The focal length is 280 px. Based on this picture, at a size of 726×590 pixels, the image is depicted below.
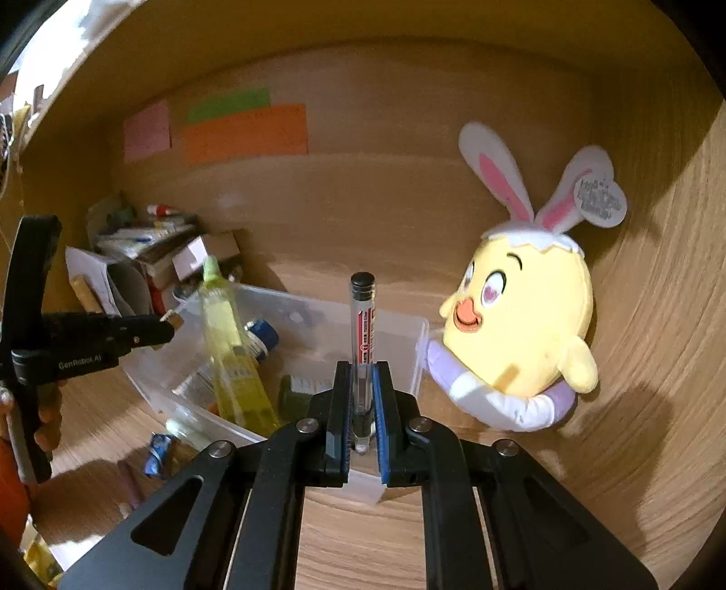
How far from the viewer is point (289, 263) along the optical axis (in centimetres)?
37.7

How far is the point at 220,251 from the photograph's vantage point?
13.34 inches

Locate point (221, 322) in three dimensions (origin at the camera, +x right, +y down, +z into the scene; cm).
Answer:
(-13.4, 1.9, 25.0)

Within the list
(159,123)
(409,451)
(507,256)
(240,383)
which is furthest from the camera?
(159,123)

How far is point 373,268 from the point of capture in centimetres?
35.1

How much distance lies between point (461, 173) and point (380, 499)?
31.7 centimetres

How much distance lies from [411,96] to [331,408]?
289 mm

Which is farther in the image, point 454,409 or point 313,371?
point 313,371

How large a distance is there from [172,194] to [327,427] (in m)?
0.456

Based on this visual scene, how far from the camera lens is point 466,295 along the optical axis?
0.230m

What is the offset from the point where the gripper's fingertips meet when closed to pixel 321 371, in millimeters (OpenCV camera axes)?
(-41, 39, 172)

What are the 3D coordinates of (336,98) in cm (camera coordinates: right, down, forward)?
(-2.3, -22.1, 24.5)

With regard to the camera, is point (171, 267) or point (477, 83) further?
point (171, 267)

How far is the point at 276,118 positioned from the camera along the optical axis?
0.882ft

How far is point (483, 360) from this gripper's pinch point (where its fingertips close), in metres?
0.114

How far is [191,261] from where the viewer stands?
1.054 ft

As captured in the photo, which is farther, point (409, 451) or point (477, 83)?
point (477, 83)

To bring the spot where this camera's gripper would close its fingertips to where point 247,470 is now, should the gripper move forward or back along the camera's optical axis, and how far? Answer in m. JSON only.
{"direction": "back", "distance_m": 0.068}

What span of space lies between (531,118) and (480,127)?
66mm

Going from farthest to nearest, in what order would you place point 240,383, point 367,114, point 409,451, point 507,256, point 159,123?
point 159,123 > point 367,114 > point 240,383 > point 507,256 > point 409,451

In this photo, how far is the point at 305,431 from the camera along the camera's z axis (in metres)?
0.073

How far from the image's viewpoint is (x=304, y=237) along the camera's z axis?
35.0cm

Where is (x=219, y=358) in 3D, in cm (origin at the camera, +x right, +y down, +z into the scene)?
(-12.6, 5.1, 22.9)

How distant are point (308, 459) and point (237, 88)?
38.8 centimetres

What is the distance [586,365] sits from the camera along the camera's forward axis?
4.95 inches

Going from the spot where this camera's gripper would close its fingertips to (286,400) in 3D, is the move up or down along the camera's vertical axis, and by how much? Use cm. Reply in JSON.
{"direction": "down", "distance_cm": 4.5}

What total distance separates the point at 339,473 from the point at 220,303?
0.246m
